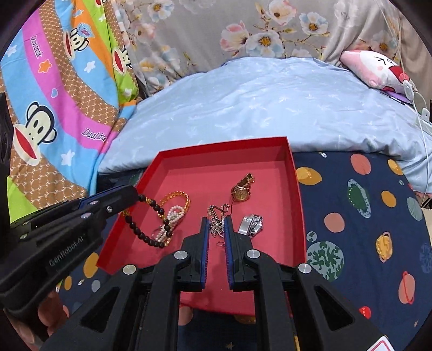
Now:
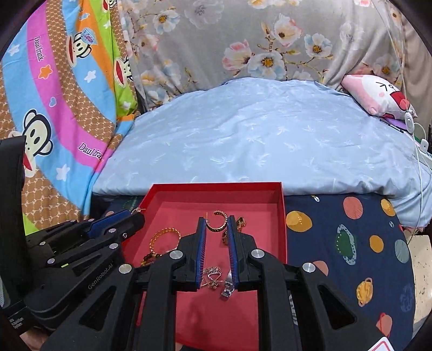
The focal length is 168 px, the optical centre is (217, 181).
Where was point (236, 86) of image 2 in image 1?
[235, 66]
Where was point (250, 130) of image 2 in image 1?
[253, 100]
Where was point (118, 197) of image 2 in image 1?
[125, 174]
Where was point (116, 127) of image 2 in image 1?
[119, 112]
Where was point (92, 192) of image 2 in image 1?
[98, 172]
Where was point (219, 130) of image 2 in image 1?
[222, 102]
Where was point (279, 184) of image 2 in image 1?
[285, 138]
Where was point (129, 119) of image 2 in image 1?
[131, 104]
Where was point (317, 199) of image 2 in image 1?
[324, 155]
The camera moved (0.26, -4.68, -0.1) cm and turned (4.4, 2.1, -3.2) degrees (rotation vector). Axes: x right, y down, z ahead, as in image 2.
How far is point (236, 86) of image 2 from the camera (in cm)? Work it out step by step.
Match in image 1: (235, 66)
Lens distortion: too large to triangulate
Depth: about 82.6 cm
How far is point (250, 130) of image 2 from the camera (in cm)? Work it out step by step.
Match in image 1: (253, 100)
Lens distortion: too large to triangulate
Depth: about 44.2 cm
